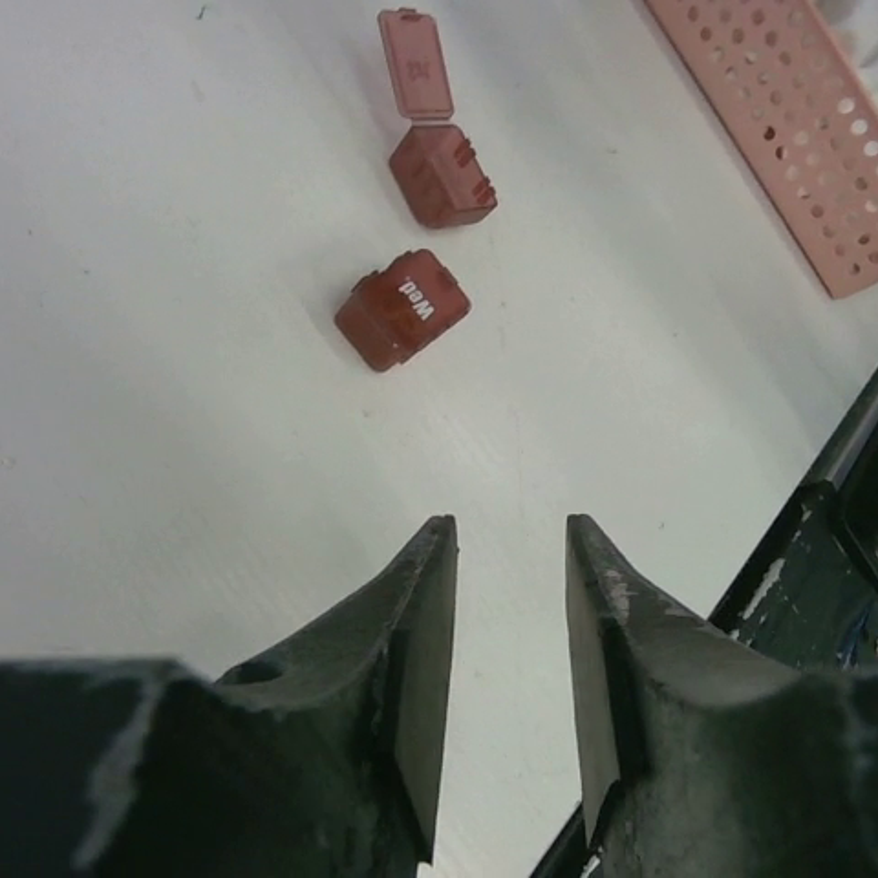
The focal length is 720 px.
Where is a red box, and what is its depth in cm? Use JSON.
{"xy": [405, 306], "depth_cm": 23.5}
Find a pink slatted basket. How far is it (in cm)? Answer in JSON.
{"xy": [778, 81], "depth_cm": 43.6}
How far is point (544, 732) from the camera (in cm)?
24.1
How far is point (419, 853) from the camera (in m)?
0.089
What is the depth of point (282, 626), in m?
0.202
